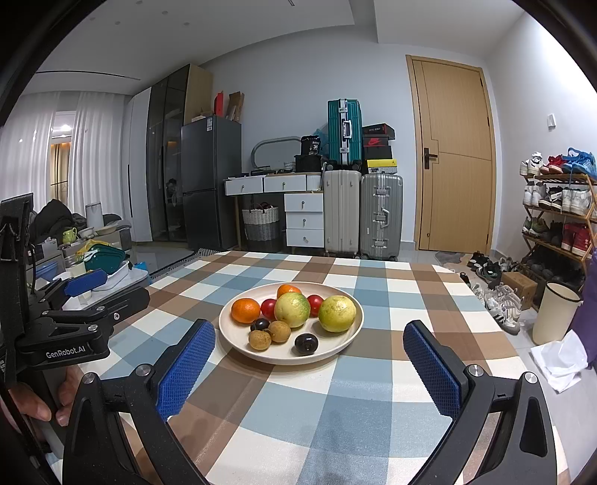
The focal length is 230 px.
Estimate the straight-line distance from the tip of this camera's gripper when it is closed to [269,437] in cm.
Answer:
12.2

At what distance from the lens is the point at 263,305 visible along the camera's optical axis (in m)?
0.320

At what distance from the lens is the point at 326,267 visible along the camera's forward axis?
0.549 m

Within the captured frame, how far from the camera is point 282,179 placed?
1.914 m

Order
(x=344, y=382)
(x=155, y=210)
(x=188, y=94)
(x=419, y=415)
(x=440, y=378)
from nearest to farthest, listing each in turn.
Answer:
(x=440, y=378) < (x=419, y=415) < (x=344, y=382) < (x=188, y=94) < (x=155, y=210)

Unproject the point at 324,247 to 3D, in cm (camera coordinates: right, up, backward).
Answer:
(12.9, 9.6, -200.9)

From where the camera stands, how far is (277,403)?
0.188 metres

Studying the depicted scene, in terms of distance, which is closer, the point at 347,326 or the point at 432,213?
the point at 347,326

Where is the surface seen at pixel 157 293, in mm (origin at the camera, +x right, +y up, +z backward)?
(-321, -73, -404)

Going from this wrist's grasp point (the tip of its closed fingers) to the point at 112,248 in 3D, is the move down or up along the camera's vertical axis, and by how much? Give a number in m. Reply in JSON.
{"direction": "up", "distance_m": 0.077}

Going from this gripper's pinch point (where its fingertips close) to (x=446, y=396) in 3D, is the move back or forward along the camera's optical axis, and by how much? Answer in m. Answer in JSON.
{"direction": "back", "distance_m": 0.069}

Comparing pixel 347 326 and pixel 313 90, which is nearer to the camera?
pixel 347 326

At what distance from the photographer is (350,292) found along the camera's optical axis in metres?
0.420

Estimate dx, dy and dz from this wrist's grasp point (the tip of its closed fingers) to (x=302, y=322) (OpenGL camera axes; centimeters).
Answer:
(-1.1, -4.8, -16.6)

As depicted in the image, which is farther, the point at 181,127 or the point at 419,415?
the point at 181,127

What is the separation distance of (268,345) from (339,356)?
0.282ft

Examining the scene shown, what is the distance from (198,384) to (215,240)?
2.246 meters

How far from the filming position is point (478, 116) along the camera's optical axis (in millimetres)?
1581

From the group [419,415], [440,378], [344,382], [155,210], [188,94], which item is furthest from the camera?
[155,210]

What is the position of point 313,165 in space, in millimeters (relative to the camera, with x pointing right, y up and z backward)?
(34, 802, -1874)

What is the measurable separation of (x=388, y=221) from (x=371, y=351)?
164.3cm

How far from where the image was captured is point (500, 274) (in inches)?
50.06

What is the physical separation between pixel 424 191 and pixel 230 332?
2313 mm

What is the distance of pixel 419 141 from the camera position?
1893mm

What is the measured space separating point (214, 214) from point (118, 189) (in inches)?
83.44

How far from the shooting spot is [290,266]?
55.9 centimetres

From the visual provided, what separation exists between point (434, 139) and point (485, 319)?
7.371 feet
